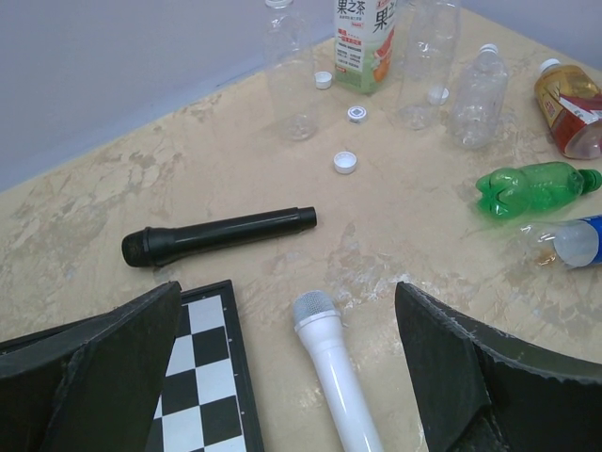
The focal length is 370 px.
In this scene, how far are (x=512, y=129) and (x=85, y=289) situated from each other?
0.63m

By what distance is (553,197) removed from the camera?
0.43 meters

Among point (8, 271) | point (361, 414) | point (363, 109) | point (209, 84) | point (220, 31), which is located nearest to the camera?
point (361, 414)

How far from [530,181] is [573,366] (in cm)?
42.2

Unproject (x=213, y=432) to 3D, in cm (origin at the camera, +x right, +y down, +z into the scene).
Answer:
(-8.4, 18.4, 32.9)

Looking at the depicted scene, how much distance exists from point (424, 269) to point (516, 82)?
15.93 inches

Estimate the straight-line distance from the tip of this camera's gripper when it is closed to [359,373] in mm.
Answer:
261

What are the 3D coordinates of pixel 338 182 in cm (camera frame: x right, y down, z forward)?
(4.3, -6.5, 51.3)

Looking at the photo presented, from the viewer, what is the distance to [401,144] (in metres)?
0.55

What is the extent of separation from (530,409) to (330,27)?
0.81 m

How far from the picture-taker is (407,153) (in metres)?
0.54

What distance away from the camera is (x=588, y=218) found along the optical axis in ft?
1.28

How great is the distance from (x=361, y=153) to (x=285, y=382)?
331 mm

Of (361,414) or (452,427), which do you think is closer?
(452,427)

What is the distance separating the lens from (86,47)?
51.3 centimetres

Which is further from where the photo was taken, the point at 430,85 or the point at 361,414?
the point at 430,85

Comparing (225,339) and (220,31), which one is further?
(220,31)

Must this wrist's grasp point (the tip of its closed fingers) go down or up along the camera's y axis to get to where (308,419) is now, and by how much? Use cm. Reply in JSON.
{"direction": "down", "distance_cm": 15.8}

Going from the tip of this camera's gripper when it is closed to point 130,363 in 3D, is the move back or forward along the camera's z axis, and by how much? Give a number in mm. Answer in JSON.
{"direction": "back", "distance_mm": 43}

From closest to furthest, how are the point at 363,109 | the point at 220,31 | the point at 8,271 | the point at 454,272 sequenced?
the point at 454,272
the point at 8,271
the point at 363,109
the point at 220,31

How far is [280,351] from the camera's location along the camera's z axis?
1.271 feet

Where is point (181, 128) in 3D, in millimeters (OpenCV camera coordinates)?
(-205, -163, 595)

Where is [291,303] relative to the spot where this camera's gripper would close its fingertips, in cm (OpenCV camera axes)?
(-1.0, 6.0, 26.8)

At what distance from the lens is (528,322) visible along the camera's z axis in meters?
0.39

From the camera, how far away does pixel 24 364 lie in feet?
0.24

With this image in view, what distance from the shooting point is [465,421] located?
8.5 centimetres

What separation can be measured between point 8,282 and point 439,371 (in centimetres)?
54.3
